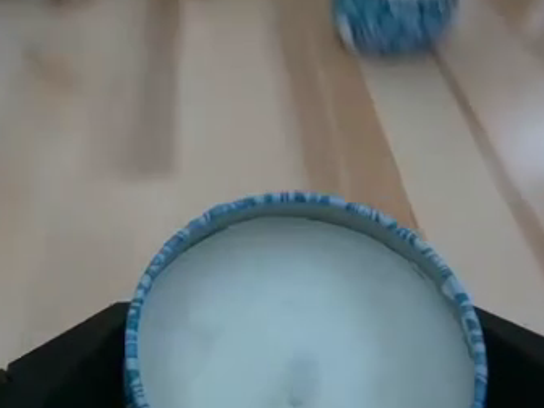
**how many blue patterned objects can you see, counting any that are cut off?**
two

**From the camera's point of view, is the spot at pixel (x=255, y=277) or the spot at pixel (x=539, y=386) farther away? Reply in plain English.**
I'd go with the spot at pixel (x=255, y=277).

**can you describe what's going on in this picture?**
a round container with a blue and white patterned rim and a pale inside sits between dark gripper fingers at the bottom of the view. behind it is a light wooden surface with some darker planks. a blurry blue patterned object is partly visible near the top edge.

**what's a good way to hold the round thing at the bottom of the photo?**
grip it gently from both sides and keep it level so you don't squash it or tip it.

